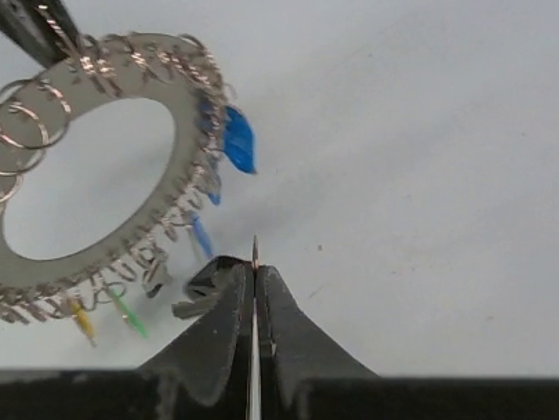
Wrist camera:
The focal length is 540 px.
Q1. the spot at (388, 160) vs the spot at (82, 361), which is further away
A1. the spot at (388, 160)

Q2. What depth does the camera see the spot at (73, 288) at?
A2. about 0.231m

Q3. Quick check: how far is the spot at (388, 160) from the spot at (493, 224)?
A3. about 0.098m

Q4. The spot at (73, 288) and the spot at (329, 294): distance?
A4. about 0.209m

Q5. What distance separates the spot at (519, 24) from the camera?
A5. about 0.540m

